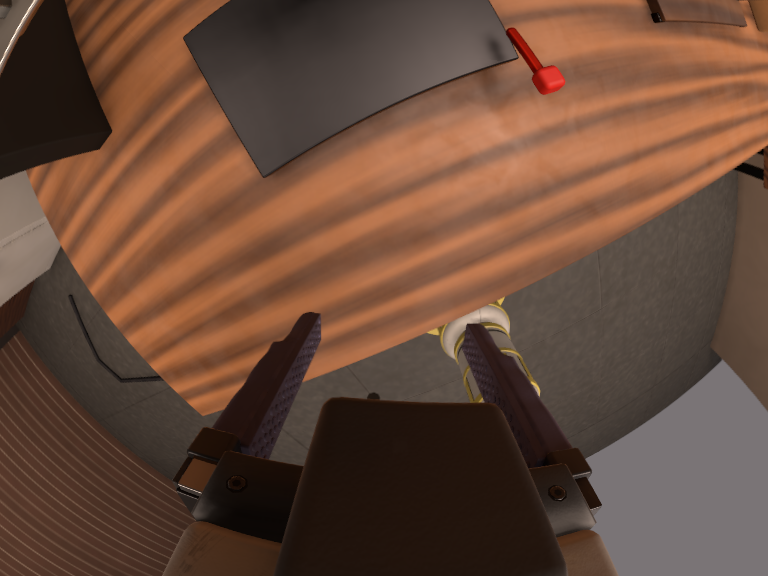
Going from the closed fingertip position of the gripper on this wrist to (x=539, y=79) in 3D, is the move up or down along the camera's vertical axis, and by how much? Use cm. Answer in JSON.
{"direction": "up", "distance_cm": 15.5}

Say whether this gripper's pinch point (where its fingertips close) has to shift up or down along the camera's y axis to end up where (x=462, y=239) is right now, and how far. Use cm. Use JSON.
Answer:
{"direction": "up", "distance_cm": 6.7}

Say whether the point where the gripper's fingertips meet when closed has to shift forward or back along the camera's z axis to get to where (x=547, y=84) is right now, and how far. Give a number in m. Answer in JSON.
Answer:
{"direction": "back", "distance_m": 0.030}

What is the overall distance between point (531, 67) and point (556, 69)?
1.8 cm

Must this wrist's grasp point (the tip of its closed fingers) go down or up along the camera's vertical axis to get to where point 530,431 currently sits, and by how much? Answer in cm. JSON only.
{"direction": "down", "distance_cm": 2.1}

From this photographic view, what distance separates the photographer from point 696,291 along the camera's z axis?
120.1 cm

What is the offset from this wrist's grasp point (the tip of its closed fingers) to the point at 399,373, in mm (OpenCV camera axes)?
(64, 358, 1147)

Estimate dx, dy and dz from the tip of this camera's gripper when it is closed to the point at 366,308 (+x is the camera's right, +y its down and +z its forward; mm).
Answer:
(-22, -5, 121)

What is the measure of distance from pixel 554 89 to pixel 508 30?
0.05 m

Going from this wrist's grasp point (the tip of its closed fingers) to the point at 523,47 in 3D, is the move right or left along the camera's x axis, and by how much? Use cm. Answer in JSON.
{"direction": "right", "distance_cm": 8.7}

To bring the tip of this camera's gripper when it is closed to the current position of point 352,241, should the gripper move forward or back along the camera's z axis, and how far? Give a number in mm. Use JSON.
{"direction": "forward", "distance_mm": 88}

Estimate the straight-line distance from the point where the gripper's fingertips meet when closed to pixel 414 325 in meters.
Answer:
0.14

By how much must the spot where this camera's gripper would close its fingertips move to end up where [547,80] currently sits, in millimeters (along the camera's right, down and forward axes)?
(95, -152, -31)

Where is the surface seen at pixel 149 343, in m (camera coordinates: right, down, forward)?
(-0.303, 0.072, 0.304)

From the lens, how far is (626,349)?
136.4 cm

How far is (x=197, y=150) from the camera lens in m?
0.21

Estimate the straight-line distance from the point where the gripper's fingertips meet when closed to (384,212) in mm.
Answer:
116

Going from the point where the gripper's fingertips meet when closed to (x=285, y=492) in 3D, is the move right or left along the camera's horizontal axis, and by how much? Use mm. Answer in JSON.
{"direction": "left", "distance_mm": 24}

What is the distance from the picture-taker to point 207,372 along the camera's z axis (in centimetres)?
32.7
